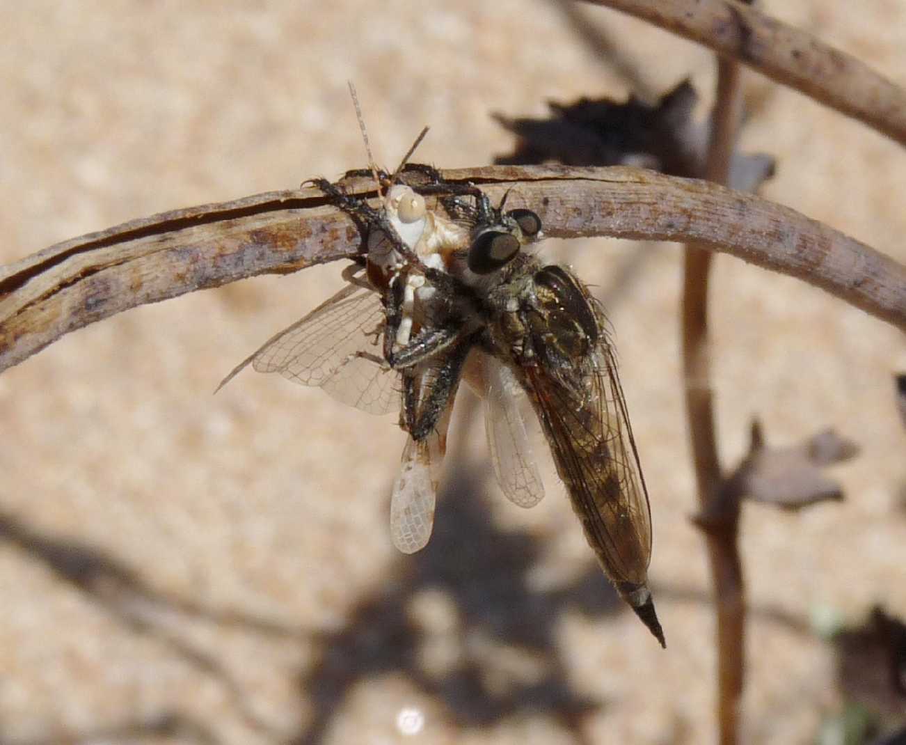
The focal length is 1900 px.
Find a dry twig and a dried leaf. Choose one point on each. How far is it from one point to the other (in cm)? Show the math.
Dry twig: pixel (708, 433), depth ≈ 9.7 cm
Dried leaf: pixel (627, 138), depth ≈ 8.9 cm
Gap in the image plane ≈ 1.5 cm
Depth gap = 9.7 - 8.9 = 0.8 cm
Distance = sqrt(gap in the image plane^2 + depth gap^2) = sqrt(1.5^2 + 0.8^2) = 1.7 cm
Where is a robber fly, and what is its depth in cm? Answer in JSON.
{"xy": [489, 345], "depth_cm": 8.5}
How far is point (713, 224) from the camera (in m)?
0.072
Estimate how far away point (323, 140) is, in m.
0.125
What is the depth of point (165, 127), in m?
0.123
